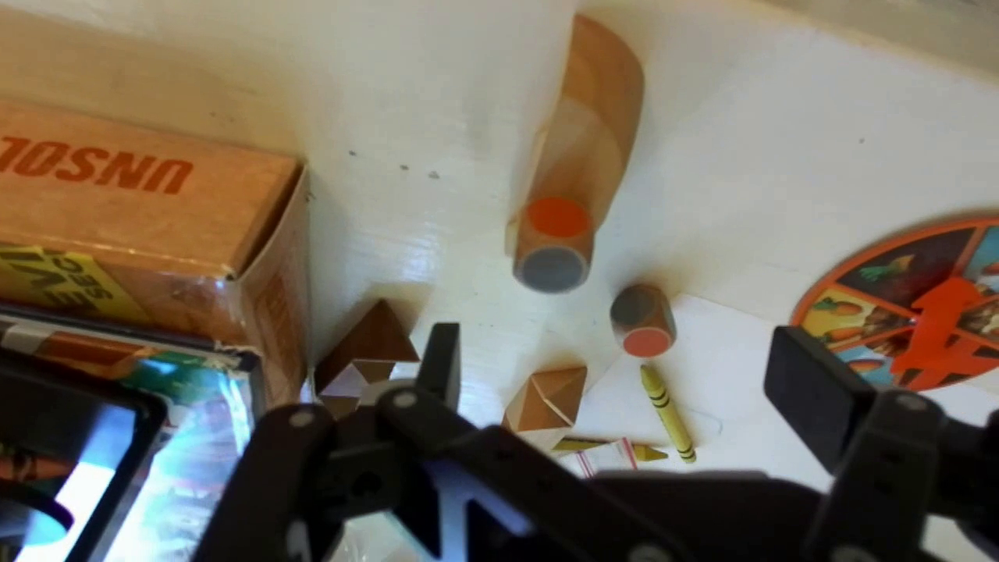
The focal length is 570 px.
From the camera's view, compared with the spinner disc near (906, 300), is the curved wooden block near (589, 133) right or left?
Left.
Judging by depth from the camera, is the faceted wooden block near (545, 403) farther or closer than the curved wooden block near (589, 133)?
Farther.
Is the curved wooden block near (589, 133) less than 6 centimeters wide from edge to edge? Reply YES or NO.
YES.
